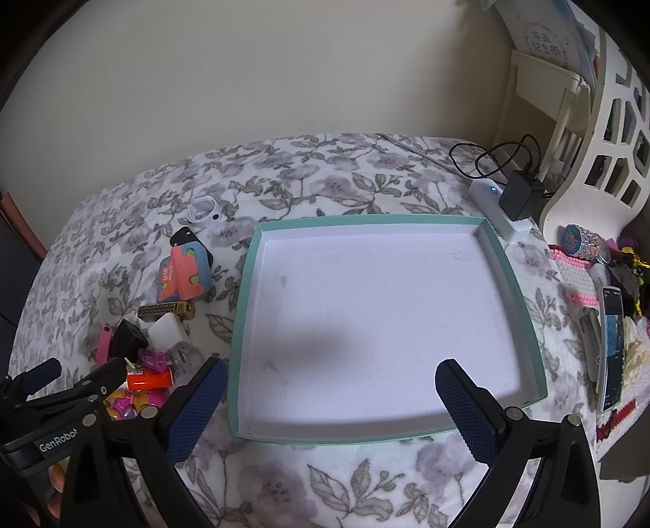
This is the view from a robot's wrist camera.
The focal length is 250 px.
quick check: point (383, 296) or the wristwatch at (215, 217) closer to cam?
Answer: Point (383, 296)
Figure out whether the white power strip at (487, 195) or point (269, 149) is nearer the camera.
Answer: The white power strip at (487, 195)
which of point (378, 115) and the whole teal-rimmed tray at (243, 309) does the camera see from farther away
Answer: Point (378, 115)
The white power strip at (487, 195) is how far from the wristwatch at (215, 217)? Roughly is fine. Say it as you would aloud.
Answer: Forty-one centimetres
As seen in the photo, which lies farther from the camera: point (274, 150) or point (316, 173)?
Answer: Point (274, 150)
